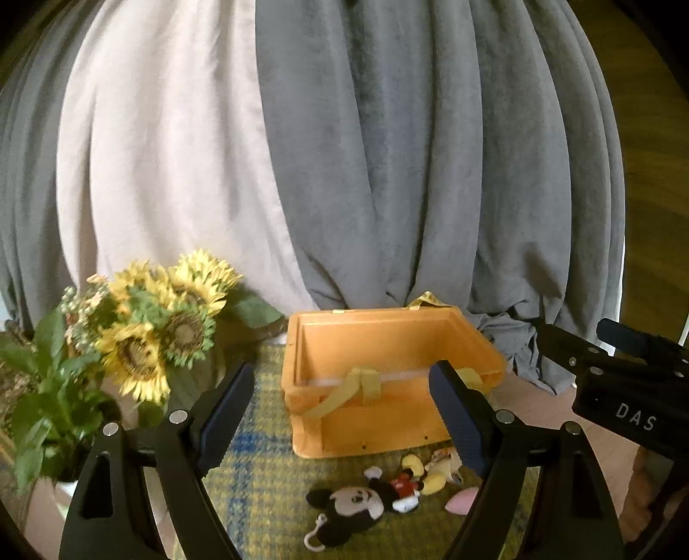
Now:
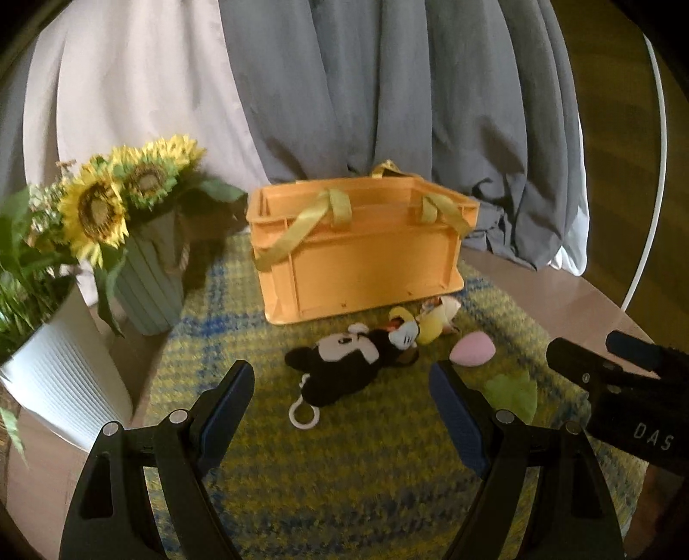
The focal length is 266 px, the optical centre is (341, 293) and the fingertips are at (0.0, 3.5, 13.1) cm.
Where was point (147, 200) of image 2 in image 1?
[186, 362]
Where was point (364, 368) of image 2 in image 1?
[369, 521]
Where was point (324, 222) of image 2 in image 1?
[354, 398]
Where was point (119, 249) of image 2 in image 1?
[161, 403]
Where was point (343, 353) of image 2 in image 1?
[354, 510]
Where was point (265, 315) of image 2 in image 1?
[292, 445]
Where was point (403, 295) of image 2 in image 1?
[420, 439]
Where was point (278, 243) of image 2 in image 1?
[310, 412]
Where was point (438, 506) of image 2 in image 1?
out of view
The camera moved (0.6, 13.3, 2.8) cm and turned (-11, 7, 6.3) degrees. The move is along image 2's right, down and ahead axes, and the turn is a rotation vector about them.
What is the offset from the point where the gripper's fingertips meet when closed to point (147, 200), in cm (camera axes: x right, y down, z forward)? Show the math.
Same point in image 1: (186, 362)
Lens distortion: too large to triangulate
Depth by eye ~ 19.3 cm
Right of the camera ~ -18.6 cm
Down from the camera ~ -8.8 cm
From the fingertips = (right, down, depth) - fingertips = (-18.6, -8.8, 19.3) - (0.0, 3.5, 13.1) = (-18.6, -12.3, 6.2) cm
Between the fingers? no
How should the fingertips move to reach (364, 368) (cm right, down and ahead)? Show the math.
Same point in image 1: (369, 521)
Lens distortion: too large to triangulate
Depth by eye ~ 22.1 cm
Right of the camera ~ 1.9 cm
Down from the camera ~ 6.5 cm
From the fingertips = (right, down, depth) - fingertips = (1.9, 6.5, 22.1) - (0.0, 3.5, 13.1) = (1.9, 3.0, 9.0) cm
Between the fingers? no
